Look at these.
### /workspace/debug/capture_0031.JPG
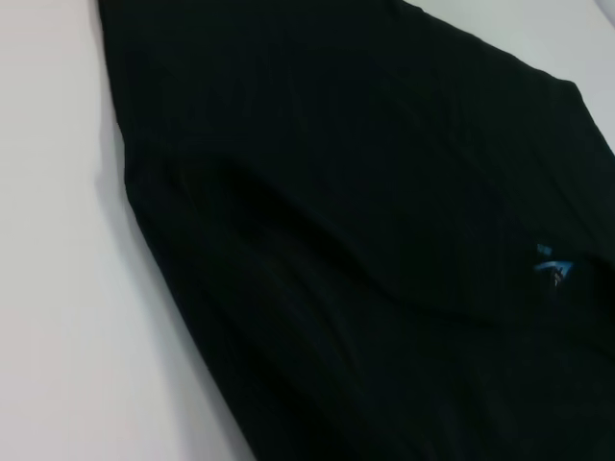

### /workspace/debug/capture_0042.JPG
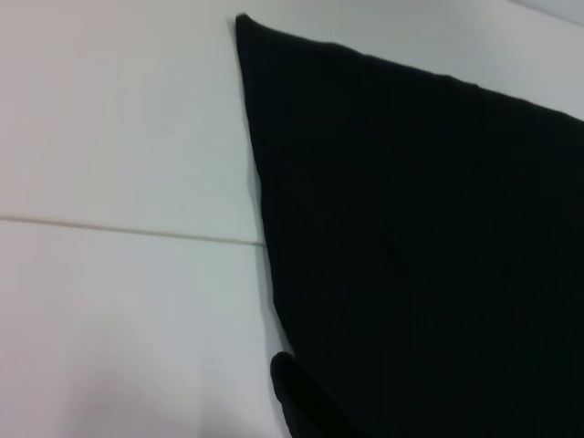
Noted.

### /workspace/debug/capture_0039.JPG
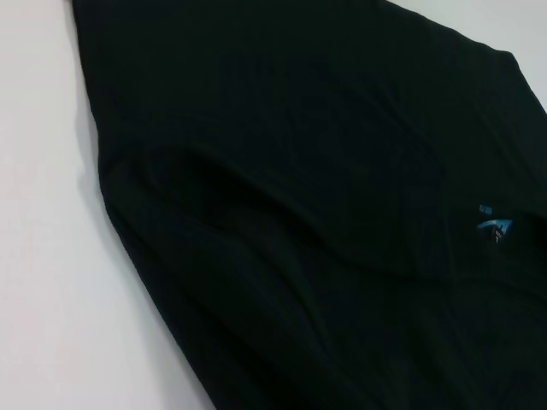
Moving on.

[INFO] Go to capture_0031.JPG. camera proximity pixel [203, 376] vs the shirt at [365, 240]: Pixel [203, 376]
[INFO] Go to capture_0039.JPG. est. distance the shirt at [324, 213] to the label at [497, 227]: 0.168 metres
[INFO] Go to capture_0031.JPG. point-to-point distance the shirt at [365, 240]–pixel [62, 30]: 0.171 metres
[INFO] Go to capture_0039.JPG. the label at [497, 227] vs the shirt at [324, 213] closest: The shirt
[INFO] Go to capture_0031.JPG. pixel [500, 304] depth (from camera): 0.333 metres
